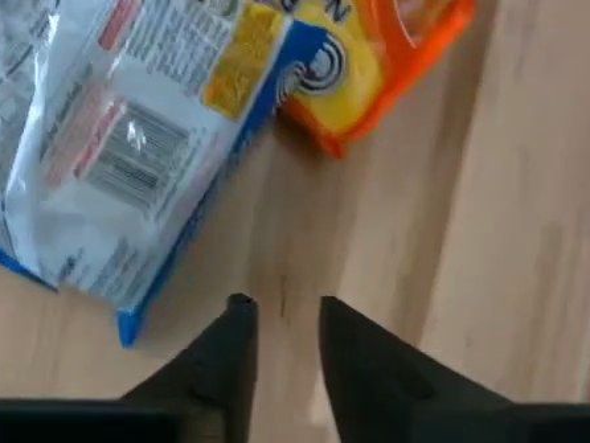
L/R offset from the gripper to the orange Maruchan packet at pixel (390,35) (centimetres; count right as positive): +4.1
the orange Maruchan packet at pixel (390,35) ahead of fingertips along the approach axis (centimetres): 8.2
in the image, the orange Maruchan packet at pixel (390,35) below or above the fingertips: above
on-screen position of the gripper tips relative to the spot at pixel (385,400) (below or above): above
